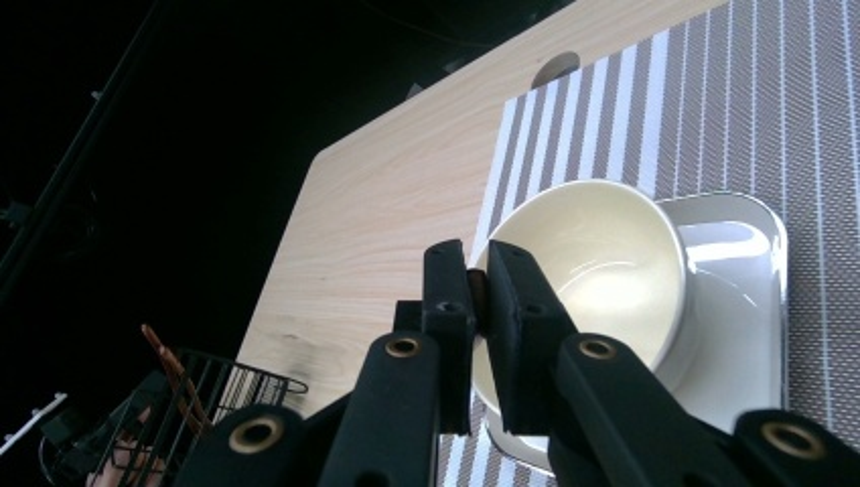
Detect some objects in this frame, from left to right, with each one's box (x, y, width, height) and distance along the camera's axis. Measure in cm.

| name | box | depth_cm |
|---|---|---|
| striped placemat | [440, 0, 420, 485] | 24.1 |
| white rectangular tray | [485, 193, 302, 280] | 21.8 |

